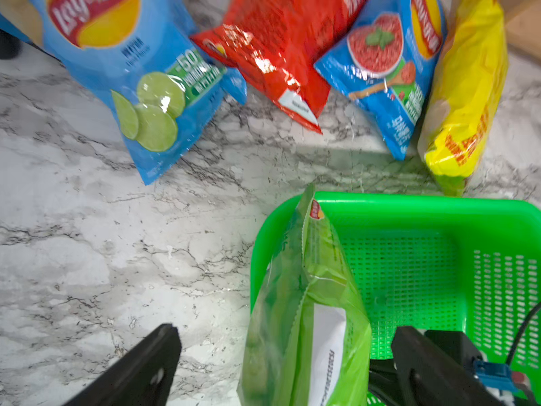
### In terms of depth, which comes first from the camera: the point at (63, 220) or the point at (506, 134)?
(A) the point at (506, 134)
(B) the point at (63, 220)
B

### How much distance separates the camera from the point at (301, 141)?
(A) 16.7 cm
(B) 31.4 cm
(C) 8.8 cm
B

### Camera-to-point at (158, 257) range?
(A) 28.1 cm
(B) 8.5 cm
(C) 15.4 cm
A

